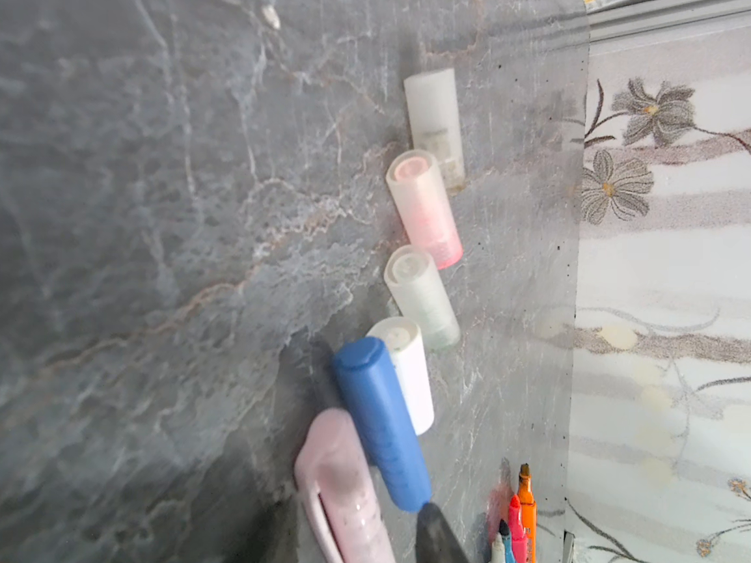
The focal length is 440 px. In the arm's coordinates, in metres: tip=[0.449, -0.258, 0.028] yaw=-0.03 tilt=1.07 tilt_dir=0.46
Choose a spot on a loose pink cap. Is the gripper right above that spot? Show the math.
Loose pink cap: pixel (347, 513)
Going straight down, the gripper lands at: (326, 510)
Gap right in the picture ≈ 0.005 m
Gap up in the picture ≈ -0.003 m
Picture right, in the arm's axes = (cos(yaw), sin(yaw)) = (cos(-0.03), sin(-0.03)) = (1.000, -0.030)
Picture up, in the arm's axes = (-sin(yaw), cos(yaw)) = (0.030, 1.000)
Move = gap right × picture right + gap up × picture up = 0.005 × (1.000, -0.030) + (-0.003) × (0.030, 1.000) = (0.005, -0.003) m
Target = tip + move = (0.449, -0.258) + (0.005, -0.003) = (0.454, -0.261) m
Length of the move = √(0.005² + (-0.003)²) = 0.006 m
Lined up (within 0.02 m)? 0.006 < 0.02, so yes
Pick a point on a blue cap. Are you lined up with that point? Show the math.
Blue cap: pixel (377, 419)
Going straight down, the gripper lands at: (326, 510)
Gap right in the picture ≈ 0.014 m
Gap up in the picture ≈ 0.016 m
Picture right, in the arm's axes = (cos(yaw), sin(yaw)) = (cos(-0.03), sin(-0.03)) = (1.000, -0.030)
Picture up, in the arm's axes = (-sin(yaw), cos(yaw)) = (0.030, 1.000)
Move = gap right × picture right + gap up × picture up = 0.014 × (1.000, -0.030) + 0.016 × (0.030, 1.000) = (0.014, 0.016) m
Target = tip + move = (0.449, -0.258) + (0.014, 0.016) = (0.463, -0.242) m
Length of the move = √(0.014² + 0.016²) = 0.021 m
Lined up (within 0.02 m)? 0.021 ≥ 0.02, so no
